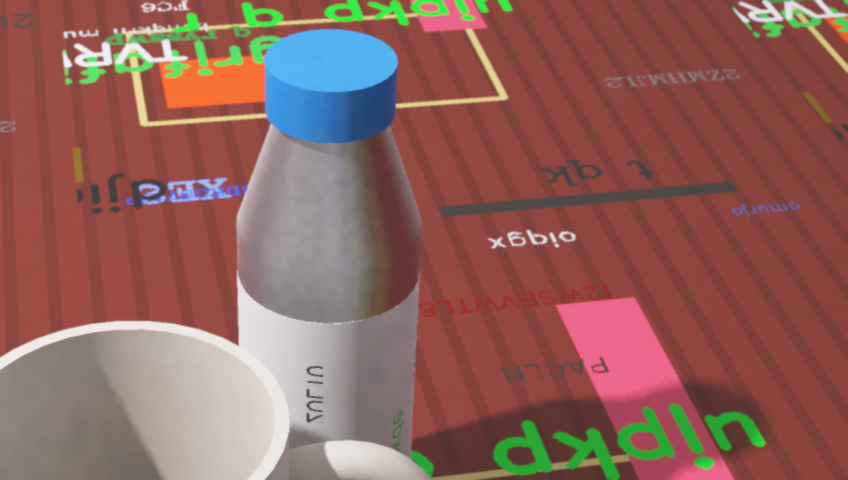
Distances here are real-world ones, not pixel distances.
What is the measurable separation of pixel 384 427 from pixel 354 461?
55 mm

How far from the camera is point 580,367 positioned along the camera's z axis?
522mm

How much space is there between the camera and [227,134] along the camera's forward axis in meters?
0.630

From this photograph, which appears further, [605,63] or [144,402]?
[605,63]

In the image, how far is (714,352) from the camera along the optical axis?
53.1cm

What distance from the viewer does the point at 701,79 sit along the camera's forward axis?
2.235ft

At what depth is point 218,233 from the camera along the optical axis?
0.575m

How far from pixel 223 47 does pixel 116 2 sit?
0.062 meters

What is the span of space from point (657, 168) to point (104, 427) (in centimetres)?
28.8

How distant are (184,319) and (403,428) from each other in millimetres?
129

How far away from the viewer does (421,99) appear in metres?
0.658

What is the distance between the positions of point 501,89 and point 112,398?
0.311m

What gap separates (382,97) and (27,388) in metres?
0.102

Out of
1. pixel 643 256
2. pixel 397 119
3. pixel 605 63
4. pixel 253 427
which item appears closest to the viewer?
pixel 253 427

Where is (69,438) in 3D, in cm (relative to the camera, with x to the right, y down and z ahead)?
(-8.2, 4.6, 39.1)

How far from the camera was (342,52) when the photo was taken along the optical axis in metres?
0.383

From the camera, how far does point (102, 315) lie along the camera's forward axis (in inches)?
21.01

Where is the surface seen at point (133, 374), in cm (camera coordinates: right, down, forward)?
(-6.7, 3.1, 38.7)

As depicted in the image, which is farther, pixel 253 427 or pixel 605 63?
pixel 605 63

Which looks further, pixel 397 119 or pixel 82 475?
pixel 397 119

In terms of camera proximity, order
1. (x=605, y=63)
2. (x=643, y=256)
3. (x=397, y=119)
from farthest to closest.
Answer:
(x=605, y=63), (x=397, y=119), (x=643, y=256)

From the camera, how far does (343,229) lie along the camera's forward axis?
15.10 inches

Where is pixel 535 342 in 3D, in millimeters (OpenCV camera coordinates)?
(35, 32, 531)
